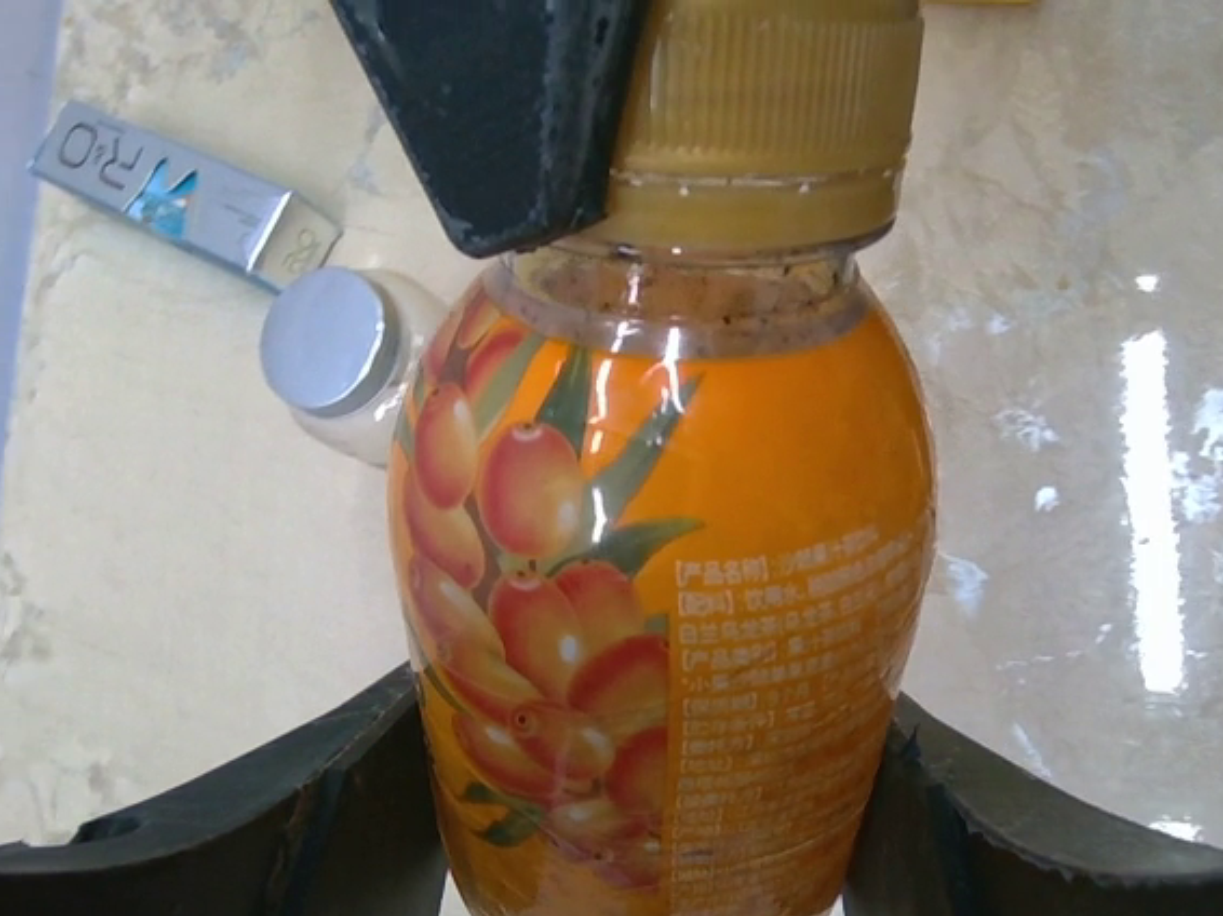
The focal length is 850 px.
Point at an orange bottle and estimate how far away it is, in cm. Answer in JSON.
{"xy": [662, 459], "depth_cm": 7.1}
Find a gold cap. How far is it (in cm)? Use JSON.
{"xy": [768, 119], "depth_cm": 6.4}
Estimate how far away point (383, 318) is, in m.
0.294
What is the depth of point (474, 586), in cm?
7.9
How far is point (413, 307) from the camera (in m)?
0.313
